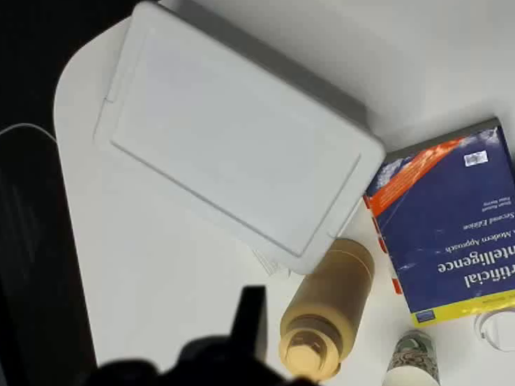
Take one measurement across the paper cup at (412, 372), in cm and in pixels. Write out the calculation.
Actual span ~ 7.1 cm
Opposite edges: (386, 372), (437, 372)
Span in the image = 437 - 386 = 51 px
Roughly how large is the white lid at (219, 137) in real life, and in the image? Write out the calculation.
Actual span ~ 32.7 cm
Opposite edges: (114, 73), (348, 215)
Span in the image = sqrt((348 - 114)**2 + (215 - 73)**2) = 274 px
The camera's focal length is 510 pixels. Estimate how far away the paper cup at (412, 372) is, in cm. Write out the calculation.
Distance = focal length * actual span / span in the image = 510 * 7.1 / 51 = 71.0 cm
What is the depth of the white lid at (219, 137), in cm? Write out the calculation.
Distance = focal length * actual span / span in the image = 510 * 32.7 / 274 = 60.9 cm
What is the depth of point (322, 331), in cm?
56.5
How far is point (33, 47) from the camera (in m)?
1.647
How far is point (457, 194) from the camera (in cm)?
65.1
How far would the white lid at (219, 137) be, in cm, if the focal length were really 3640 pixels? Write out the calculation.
Distance = focal length * actual span / span in the image = 3640 * 32.7 / 274 = 434.4 cm
